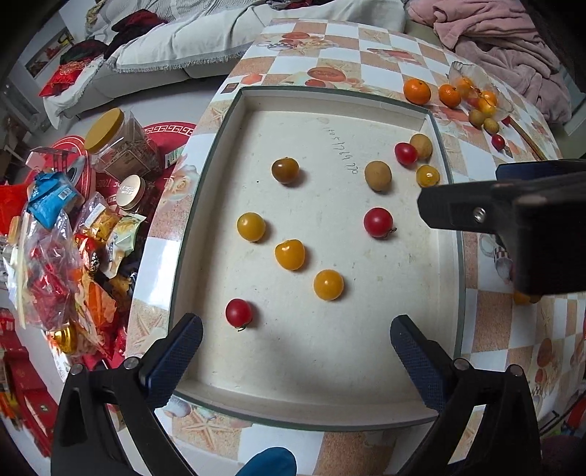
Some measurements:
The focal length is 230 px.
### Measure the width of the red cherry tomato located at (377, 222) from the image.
2.2 centimeters

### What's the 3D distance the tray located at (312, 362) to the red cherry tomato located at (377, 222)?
11.6 centimeters

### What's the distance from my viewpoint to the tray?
15.4 centimeters

